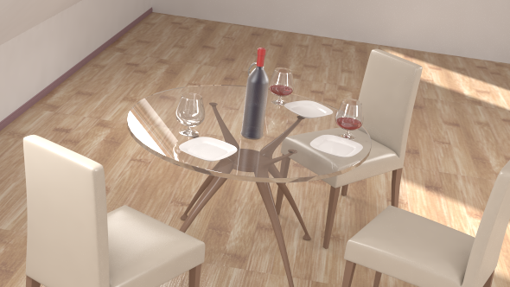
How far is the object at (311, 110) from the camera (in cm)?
405.2
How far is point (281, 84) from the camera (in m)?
4.05
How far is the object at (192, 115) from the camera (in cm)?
356.2
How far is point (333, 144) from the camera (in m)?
3.60
